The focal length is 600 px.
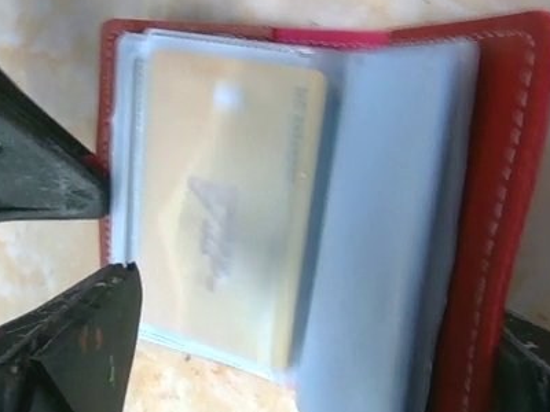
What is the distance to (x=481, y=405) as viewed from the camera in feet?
0.334

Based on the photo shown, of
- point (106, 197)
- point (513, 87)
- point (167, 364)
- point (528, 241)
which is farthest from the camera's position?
point (167, 364)

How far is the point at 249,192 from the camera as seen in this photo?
165 millimetres

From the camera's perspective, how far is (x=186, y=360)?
21.5 cm

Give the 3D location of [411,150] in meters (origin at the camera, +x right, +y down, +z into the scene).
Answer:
(0.025, -0.010, 0.108)

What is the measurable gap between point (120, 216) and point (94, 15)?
0.086 metres

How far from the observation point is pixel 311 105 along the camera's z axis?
15.1cm

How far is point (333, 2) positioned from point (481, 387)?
10.6 centimetres

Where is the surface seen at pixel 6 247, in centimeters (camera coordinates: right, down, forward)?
(-12.9, 2.0, 28.9)

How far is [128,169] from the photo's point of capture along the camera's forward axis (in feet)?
0.601

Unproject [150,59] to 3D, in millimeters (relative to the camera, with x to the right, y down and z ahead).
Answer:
(-36, -42, 172)

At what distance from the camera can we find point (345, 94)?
0.143 meters

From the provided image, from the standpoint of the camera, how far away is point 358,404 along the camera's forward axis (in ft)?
0.405

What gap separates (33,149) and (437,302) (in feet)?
0.423

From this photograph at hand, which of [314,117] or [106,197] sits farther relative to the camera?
[106,197]

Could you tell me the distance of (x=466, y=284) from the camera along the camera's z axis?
102mm

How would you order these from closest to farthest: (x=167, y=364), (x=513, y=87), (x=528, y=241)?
(x=513, y=87), (x=528, y=241), (x=167, y=364)

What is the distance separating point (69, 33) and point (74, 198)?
0.085m

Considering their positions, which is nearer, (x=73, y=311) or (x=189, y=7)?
(x=73, y=311)

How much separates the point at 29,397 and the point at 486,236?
77 mm

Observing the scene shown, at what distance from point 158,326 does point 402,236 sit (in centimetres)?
10.5

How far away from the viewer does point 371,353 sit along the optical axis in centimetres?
11.9

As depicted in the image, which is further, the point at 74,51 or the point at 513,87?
the point at 74,51
